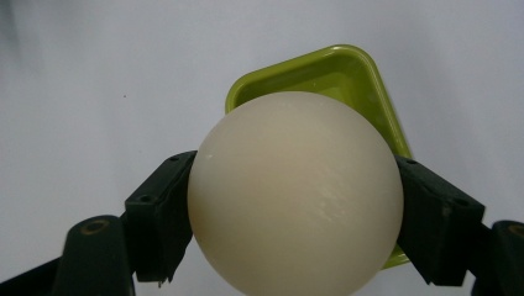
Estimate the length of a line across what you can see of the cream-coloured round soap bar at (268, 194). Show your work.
Actual size ≈ 6.4 cm
Edge pixels: (188, 194), (402, 194)
Apparent size = 402 - 188 = 214 px
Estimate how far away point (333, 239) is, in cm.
7.0
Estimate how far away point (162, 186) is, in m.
0.073
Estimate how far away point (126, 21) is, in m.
0.215
